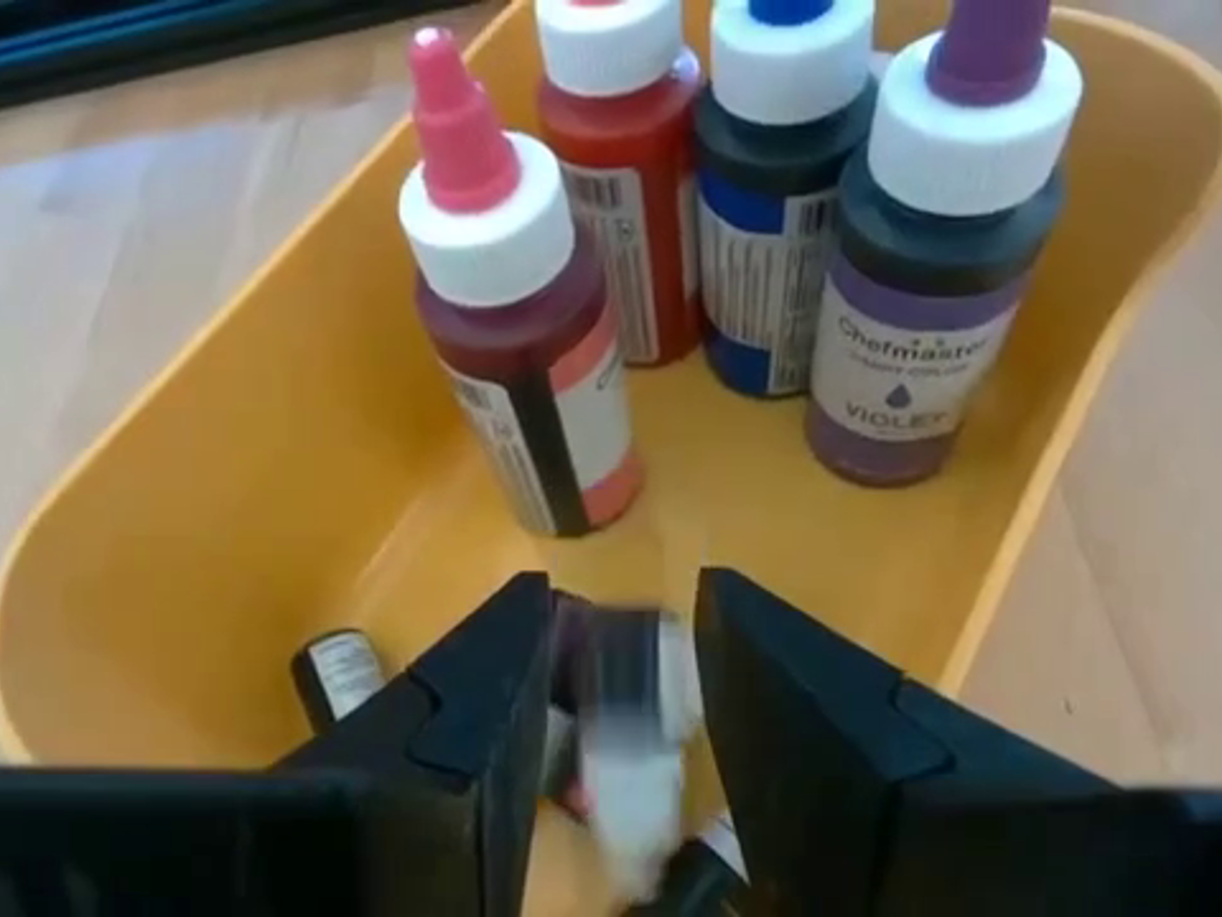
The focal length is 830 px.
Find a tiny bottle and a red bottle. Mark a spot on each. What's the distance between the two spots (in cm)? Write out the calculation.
Tiny bottle: at (507, 284), depth ≈ 13.4 cm
Red bottle: at (622, 87), depth ≈ 15.2 cm
Offset in the image plane ≈ 4.6 cm
Depth offset = 15.2 − 13.4 = 1.8 cm
Straight-line distance = √(offset in the image plane² + depth offset²) = √(4.6² + 1.8²) = 4.9 cm
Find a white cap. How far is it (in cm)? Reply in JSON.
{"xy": [961, 156], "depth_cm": 11.5}
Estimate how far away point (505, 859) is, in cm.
7.3
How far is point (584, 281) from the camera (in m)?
0.143
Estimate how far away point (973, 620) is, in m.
0.128
